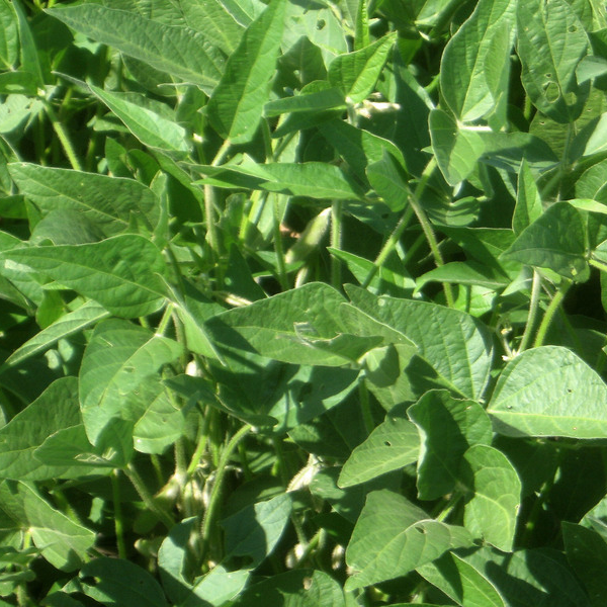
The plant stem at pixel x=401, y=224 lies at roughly 67.9 cm from the camera.
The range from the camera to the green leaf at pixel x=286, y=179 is 63.4 cm.
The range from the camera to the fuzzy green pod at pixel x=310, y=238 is 72.4 cm.
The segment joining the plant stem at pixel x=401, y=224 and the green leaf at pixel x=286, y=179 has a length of 7.6 cm.
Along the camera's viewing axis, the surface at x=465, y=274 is 66.9 cm out.
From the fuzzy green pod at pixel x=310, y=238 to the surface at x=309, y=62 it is 9.7 cm.
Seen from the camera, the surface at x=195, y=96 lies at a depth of 67.6 cm.
